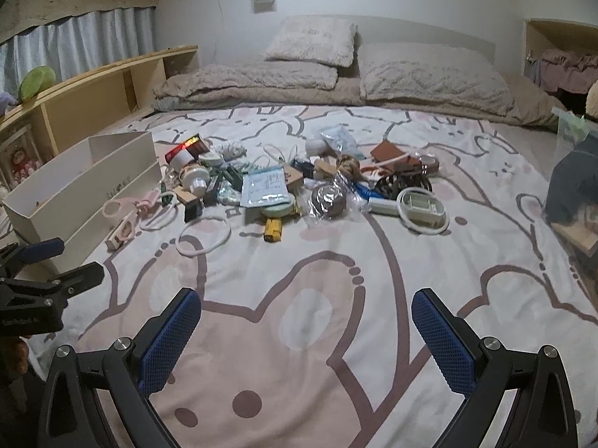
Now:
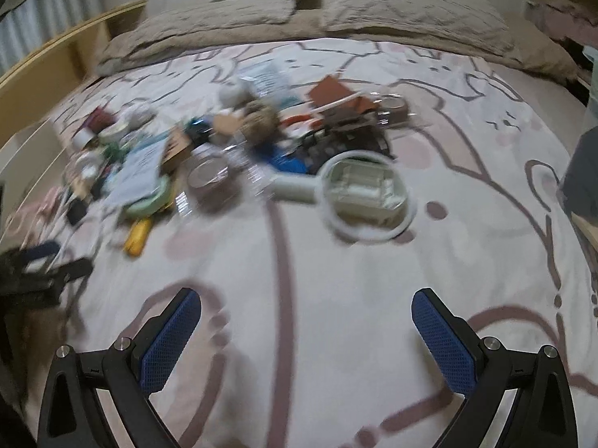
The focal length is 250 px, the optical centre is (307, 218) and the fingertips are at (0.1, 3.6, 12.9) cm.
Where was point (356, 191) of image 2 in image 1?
[417, 208]
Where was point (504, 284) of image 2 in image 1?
[505, 255]
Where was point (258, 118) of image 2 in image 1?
[352, 164]
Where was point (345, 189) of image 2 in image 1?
[411, 207]
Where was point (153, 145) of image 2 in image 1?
[270, 172]
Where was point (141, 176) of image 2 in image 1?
[272, 190]
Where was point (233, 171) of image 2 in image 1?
[345, 194]
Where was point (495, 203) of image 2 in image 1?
[495, 218]
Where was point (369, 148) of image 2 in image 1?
[421, 186]
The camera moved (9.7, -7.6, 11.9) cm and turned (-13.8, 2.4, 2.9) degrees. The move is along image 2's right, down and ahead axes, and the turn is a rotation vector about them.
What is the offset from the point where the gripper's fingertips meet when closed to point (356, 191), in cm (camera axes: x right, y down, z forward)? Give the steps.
Match in image 1: (417, 208)
Lens distortion: too large to triangulate
Depth by eye: about 19.3 cm
Right of the camera = (x - centre x) * depth / focal length = (356 - 307) * 19.3 / 250 = 3.8 cm
Down from the camera = (y - centre y) * depth / focal length = (191 - 218) * 19.3 / 250 = -2.1 cm
From the fingertips = (right, down, depth) - fingertips = (3.8, -2.1, 19.3) - (0.1, 3.6, 12.9) = (3.7, -5.7, 6.4) cm
If I closed now, would that point be between the fingertips? no
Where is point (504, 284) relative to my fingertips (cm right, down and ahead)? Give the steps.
Match in image 1: (505, 255)
Lens distortion: too large to triangulate
Depth by eye: about 14.1 cm
Right of the camera: about 15.0 cm
Down from the camera: about 5.0 cm
From the fingertips = (right, down, depth) - fingertips = (15.0, 5.0, 14.1) - (0.1, 3.6, 12.9) = (14.9, 1.4, 1.2) cm
If I closed now, would that point be between the fingertips? no
